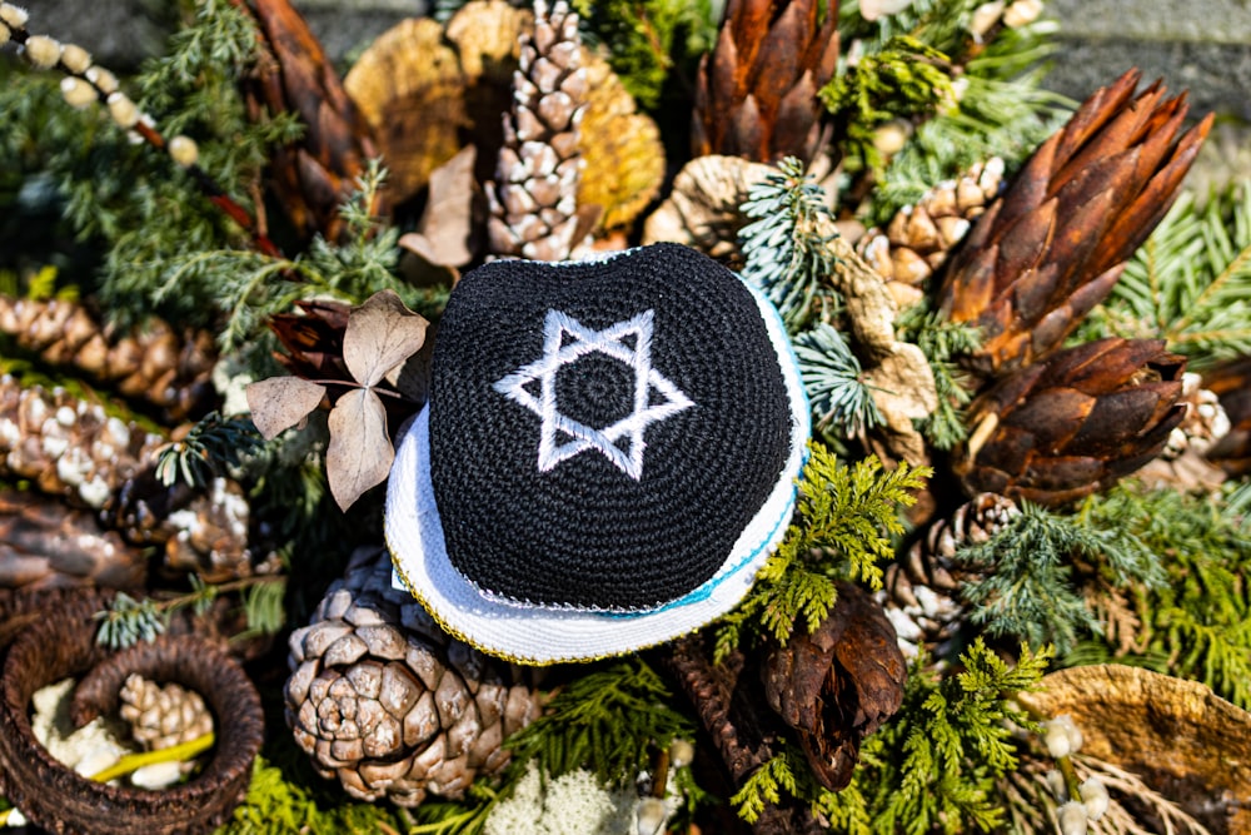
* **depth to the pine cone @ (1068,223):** 24.0 inches
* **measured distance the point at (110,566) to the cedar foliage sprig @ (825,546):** 13.4 inches
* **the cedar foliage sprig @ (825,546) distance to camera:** 23.7 inches
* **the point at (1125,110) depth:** 24.2 inches
